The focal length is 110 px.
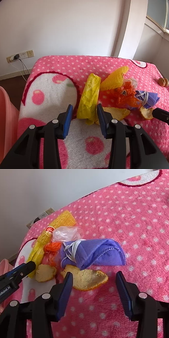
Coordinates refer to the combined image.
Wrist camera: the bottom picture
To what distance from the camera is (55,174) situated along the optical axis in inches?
27.90

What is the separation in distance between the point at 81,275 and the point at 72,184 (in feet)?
2.81

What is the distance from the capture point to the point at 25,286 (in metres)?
0.22

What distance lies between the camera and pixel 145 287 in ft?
0.33

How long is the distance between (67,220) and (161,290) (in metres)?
0.18

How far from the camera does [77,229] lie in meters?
0.18

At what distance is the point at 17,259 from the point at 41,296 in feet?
0.90

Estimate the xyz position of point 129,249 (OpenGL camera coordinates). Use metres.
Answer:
(0.055, 0.005, -0.134)

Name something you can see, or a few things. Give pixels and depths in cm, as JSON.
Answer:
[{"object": "large orange peel", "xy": [90, 280], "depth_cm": 13.4}, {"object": "purple mask", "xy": [96, 255], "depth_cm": 12.2}]

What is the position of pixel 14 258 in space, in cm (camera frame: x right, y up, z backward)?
(-126.7, -10.3, -178.2)

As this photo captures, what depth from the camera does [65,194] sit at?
0.86 metres

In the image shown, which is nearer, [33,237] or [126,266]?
[126,266]

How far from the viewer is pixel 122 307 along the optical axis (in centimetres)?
10.3

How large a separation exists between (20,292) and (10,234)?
4.600 feet

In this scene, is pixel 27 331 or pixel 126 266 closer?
pixel 126 266

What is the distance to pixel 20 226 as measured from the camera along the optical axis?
1181mm

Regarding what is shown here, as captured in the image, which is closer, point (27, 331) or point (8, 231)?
point (27, 331)

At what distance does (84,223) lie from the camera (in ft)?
0.70
